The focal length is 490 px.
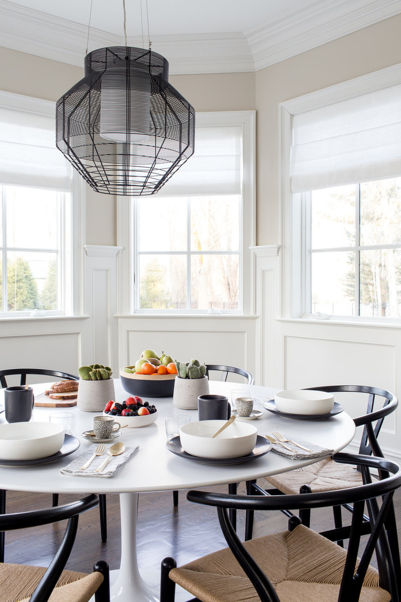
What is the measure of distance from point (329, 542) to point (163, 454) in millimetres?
541

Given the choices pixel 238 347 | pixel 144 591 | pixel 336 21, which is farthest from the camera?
pixel 238 347

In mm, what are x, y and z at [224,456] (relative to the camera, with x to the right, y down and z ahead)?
(62, 395, 1247)

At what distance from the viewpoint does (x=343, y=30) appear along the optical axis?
3232 mm

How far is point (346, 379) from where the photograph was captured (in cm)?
327

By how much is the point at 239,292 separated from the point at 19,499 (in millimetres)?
2112

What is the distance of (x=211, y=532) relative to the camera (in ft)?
7.73

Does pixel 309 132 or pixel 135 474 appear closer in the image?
pixel 135 474

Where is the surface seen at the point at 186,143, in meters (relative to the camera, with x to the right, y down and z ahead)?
(-0.05, -0.61, 1.89)

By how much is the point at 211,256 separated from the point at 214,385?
1.82 meters

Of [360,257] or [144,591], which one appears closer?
[144,591]

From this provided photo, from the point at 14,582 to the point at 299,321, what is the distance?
2.63 metres

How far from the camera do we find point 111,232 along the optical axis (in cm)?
395

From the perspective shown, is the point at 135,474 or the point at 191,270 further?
the point at 191,270

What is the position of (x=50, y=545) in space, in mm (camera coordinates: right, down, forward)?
(-684, 1116, 2238)

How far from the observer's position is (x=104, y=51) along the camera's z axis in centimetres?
170

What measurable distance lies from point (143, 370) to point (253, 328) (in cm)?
193

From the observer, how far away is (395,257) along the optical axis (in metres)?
3.17

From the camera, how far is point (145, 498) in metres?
2.74

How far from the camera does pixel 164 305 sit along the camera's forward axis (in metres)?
4.01

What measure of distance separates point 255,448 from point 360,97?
2.68 meters

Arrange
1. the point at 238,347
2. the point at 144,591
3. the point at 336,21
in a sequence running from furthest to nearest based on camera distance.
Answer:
the point at 238,347, the point at 336,21, the point at 144,591

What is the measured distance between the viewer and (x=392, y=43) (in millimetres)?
3002
